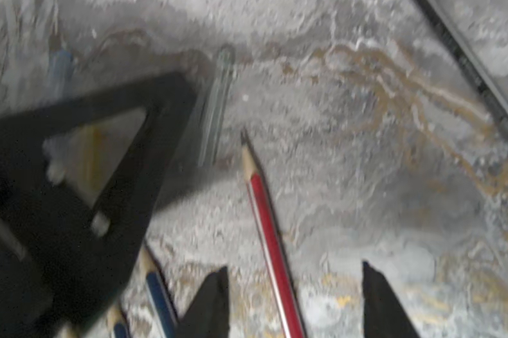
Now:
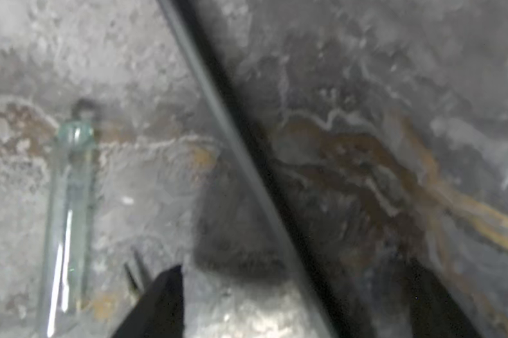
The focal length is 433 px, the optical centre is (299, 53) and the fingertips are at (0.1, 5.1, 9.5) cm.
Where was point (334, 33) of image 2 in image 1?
out of view
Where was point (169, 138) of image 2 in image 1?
[270, 60]
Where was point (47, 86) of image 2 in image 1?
[210, 37]
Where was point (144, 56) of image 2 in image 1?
[261, 17]
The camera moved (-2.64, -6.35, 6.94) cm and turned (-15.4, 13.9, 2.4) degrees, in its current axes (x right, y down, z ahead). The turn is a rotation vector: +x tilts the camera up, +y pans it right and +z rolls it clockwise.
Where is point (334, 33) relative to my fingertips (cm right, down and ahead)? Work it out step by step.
Same point in image 1: out of view, so can't triangulate
Depth ~ 9.5 cm
Right of the camera = (x - centre x) * depth / focal length = (334 - 299) * 9.5 / 433 = 0.8 cm
Down from the camera = (y - centre y) * depth / focal length = (33 - 53) * 9.5 / 433 = -0.4 cm
Offset = (right, down, depth) - fingertips = (0.8, -0.4, 9.5) - (0.1, 5.1, 9.5) = (0.7, -5.5, 0.0) cm
Would the fingertips close on that exact spot? no
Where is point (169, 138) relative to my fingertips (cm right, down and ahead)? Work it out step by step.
Same point in image 1: (270, 60)
Lens distortion: small
With the camera's turn undone = (270, 60) rotated by (15.4, -13.9, -2.4) degrees = (155, -58)
Parallax in y = -58 - 138 = -196 px
Pixels from centre = -58 - 53 = -111 px
Depth = (focal length * move down - pixels from centre * move ahead) / parallax = (433 * (-6.35) - (-111) * 6.94) / (-196) = (-2749.55 - (-770.34)) / (-196) = -1979.21 / (-196) = 10.1 cm
Right of the camera = (x - centre x) * depth / focal length = (169 - 299) * 10.1 / 433 = -3.0 cm
Down from the camera = (y - centre y) * depth / focal length = (138 - 53) * 10.1 / 433 = 2.0 cm
Offset = (right, down, depth) - fingertips = (-3.0, 2.0, 10.1) - (0.1, 5.1, 9.5) = (-3.1, -3.1, 0.6) cm
Would the fingertips close on that exact spot? no
